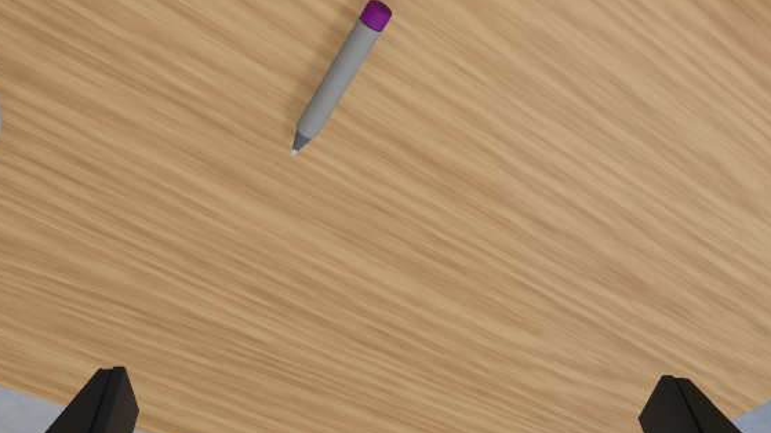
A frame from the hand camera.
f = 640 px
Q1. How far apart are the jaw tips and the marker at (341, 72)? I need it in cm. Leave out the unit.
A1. 25.6

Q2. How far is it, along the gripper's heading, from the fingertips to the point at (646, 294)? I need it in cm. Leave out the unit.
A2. 26.2

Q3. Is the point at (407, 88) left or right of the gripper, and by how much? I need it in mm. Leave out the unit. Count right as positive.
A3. 30

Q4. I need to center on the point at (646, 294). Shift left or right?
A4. right

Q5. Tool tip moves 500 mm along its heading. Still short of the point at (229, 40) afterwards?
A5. no

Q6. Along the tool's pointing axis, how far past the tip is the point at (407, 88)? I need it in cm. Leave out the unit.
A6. 26.0

